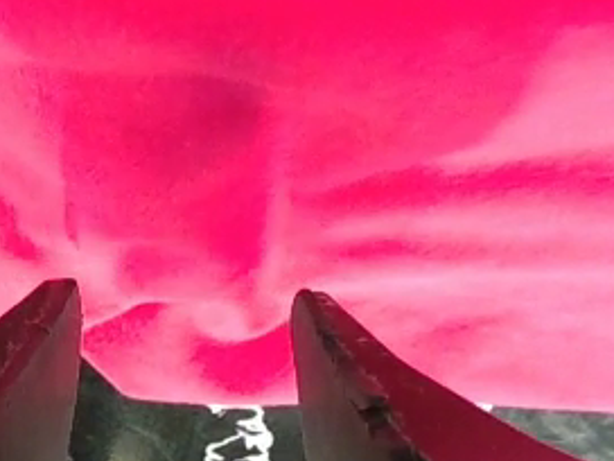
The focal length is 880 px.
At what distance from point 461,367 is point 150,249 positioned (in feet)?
0.249

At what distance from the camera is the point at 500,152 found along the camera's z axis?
13.7cm

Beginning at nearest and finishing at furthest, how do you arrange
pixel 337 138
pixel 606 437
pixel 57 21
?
pixel 57 21
pixel 337 138
pixel 606 437

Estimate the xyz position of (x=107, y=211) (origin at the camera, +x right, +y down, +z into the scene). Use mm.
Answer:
(-33, -3, 141)

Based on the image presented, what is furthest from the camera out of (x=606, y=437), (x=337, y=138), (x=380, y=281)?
(x=606, y=437)

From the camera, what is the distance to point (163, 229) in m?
0.143

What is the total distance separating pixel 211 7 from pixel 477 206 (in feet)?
0.184

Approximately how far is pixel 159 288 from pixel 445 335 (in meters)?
0.061

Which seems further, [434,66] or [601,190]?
[601,190]

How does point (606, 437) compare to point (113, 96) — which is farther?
point (606, 437)

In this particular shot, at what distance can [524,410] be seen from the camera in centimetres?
21.5

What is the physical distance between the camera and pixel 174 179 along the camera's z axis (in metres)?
0.137

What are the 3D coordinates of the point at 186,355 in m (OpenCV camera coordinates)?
(-0.025, 0.025, 0.178)

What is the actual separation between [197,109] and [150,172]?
0.047ft

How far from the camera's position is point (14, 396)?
98mm

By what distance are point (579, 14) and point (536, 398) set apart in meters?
0.102

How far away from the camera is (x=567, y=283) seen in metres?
0.163

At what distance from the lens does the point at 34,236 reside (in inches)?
5.89

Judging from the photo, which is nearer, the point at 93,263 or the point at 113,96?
the point at 113,96

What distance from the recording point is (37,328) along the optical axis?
0.116 metres

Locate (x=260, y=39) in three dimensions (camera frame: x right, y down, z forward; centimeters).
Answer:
(-0.6, -2.6, 11.8)

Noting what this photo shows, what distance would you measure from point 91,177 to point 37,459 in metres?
0.045

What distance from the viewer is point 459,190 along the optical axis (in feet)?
0.474
